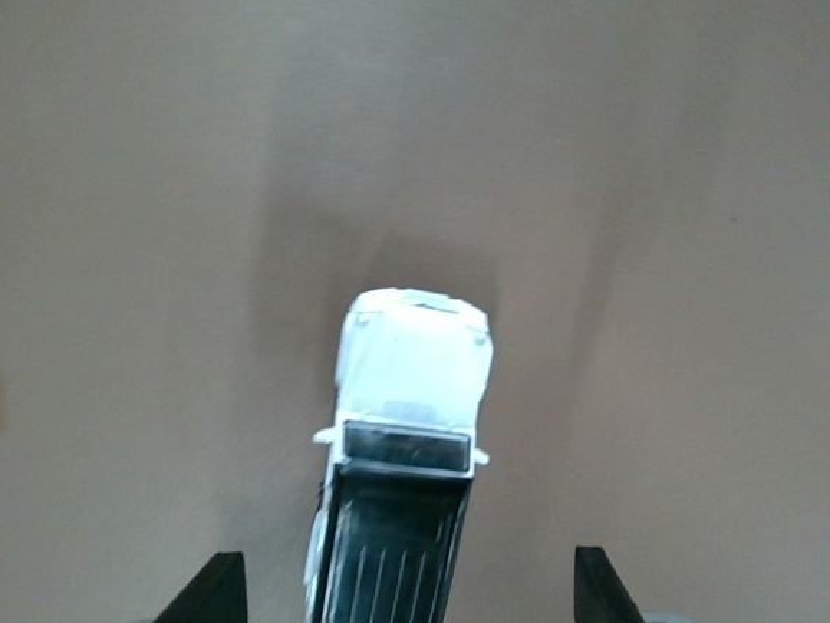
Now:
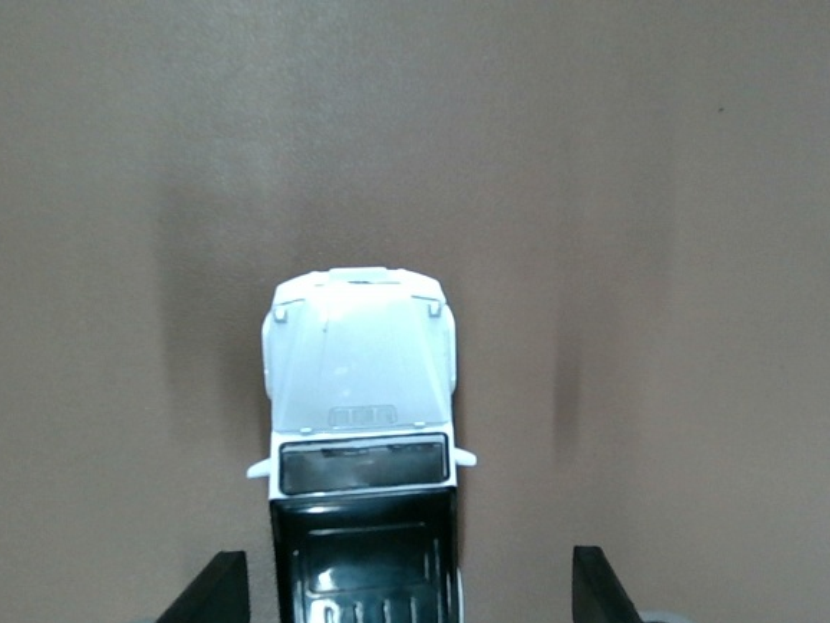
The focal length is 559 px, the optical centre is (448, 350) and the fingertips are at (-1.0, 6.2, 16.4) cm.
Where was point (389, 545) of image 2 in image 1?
[415, 512]
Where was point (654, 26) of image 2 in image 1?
[696, 143]
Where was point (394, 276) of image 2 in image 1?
[453, 305]
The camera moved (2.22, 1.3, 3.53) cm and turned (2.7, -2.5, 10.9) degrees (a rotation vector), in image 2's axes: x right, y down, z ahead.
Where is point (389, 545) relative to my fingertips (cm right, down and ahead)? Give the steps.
Match in image 1: (415, 512)
Lens distortion: small
With the camera's turn undone = (415, 512) rotated by (-2.7, 2.5, -10.9) degrees = (473, 542)
Disparity in x = 473 − 389 = 84 px
Pixels from centre = 473 − 448 = 25 px
Depth = (focal length × move right − pixels from centre × move ahead) ÷ disparity = (559 × 2.22 − 25 × 3.53) ÷ 84 = (1240.98 − 88.25) ÷ 84 = 1152.73 ÷ 84 = 13.7 cm
Right of the camera = (x − centre x) × depth ÷ focal length = (389 − 448) × 13.7 ÷ 559 = -1.4 cm
Down from the camera = (y − centre y) × depth ÷ focal length = (545 − 350) × 13.7 ÷ 559 = 4.8 cm
Offset = (right, down, depth) − fingertips = (-1.4, 4.8, 13.7) − (-1.0, 6.2, 16.4) = (-0.4, -1.4, -2.7) cm
If I closed now, would that point be between the fingertips? maybe
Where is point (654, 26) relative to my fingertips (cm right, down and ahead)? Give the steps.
Match in image 1: (696, 143)
Lens distortion: small
With the camera's turn undone = (696, 143) rotated by (-2.7, 2.5, -10.9) degrees = (679, 124)
Disparity in y = 124 − 26 = 98 px
Pixels from centre = 124 − 350 = -226 px
Depth = (focal length × move down − pixels from centre × move ahead) ÷ disparity = (559 × 1.3 − (-226) × 3.53) ÷ 98 = (726.7 − (-797.78)) ÷ 98 = 1524.48 ÷ 98 = 15.6 cm
Right of the camera = (x − centre x) × depth ÷ focal length = (654 − 448) × 15.6 ÷ 559 = 5.7 cm
Down from the camera = (y − centre y) × depth ÷ focal length = (26 − 350) × 15.6 ÷ 559 = -9.0 cm
Offset = (right, down, depth) − fingertips = (5.7, -9.0, 15.6) − (-1.0, 6.2, 16.4) = (6.7, -15.2, -0.8) cm
If I closed now, would that point be between the fingertips? no
